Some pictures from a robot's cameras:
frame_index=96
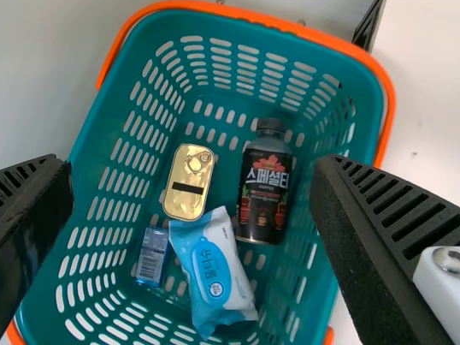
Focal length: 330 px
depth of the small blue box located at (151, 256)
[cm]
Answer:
45.3
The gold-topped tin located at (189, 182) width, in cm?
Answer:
5.7
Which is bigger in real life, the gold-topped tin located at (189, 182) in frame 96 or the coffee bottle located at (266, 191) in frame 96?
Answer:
coffee bottle
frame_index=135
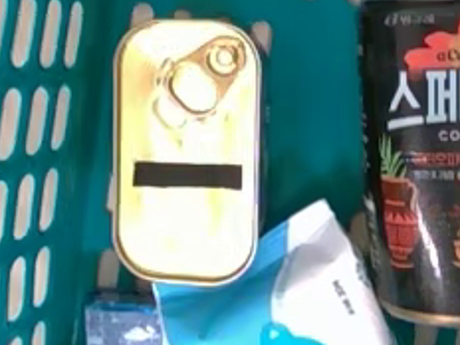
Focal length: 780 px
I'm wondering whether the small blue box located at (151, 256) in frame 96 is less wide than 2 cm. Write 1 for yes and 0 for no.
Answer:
0
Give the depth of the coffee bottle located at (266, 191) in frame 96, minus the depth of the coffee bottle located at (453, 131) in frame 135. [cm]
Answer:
15.3
